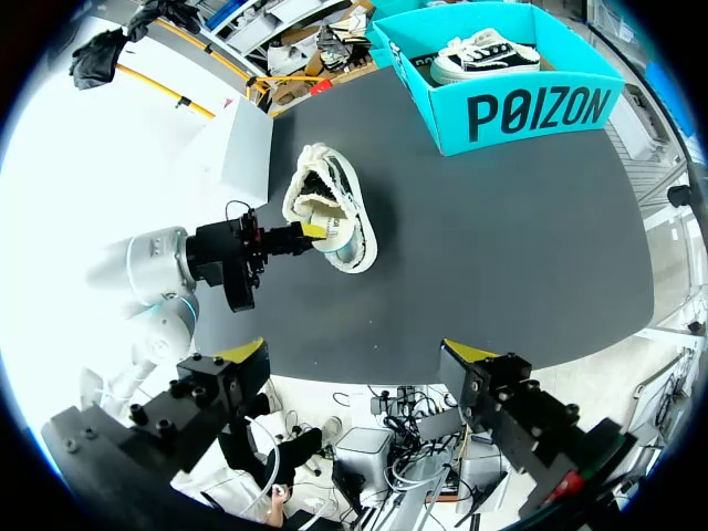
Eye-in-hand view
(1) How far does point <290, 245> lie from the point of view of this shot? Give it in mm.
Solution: approximately 304 millimeters
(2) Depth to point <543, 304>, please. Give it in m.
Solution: approximately 0.253 meters
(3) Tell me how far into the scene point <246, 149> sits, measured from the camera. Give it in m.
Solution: approximately 0.450 meters
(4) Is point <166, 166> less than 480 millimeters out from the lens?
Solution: no
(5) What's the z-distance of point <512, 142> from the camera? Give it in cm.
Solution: approximately 28.9 centimeters
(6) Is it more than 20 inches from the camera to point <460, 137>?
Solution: no
